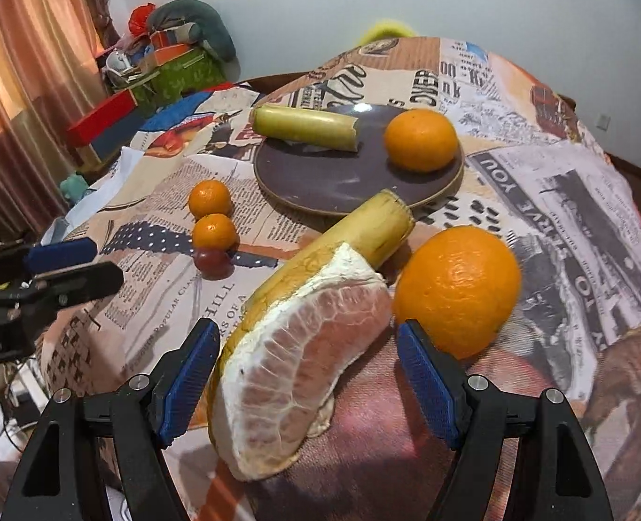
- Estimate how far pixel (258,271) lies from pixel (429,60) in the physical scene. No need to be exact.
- Just about 0.50 meters.
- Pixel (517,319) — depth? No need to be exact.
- I'd say 0.14 meters.
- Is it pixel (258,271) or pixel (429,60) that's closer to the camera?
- That would be pixel (258,271).
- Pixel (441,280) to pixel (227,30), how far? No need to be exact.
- Roughly 1.79 meters in a straight line.
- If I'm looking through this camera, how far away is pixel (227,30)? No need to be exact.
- I'd estimate 1.20 meters.
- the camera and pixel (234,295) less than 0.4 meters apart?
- Yes
